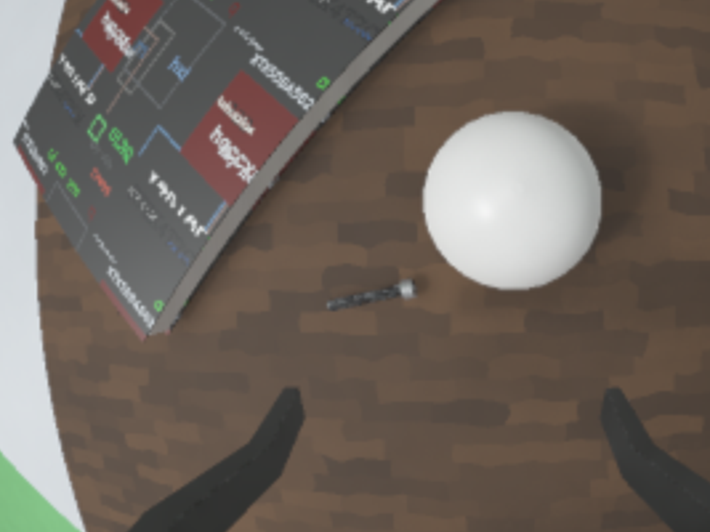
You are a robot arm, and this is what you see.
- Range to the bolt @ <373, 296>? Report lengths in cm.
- Around 18.0 cm
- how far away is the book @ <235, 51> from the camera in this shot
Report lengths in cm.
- Around 18.2 cm
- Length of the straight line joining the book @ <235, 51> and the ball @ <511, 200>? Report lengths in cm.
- Around 13.5 cm
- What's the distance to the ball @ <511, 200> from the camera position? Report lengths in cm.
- Around 11.6 cm
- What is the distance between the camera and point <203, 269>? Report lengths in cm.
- Around 20.5 cm
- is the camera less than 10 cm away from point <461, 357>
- Nope
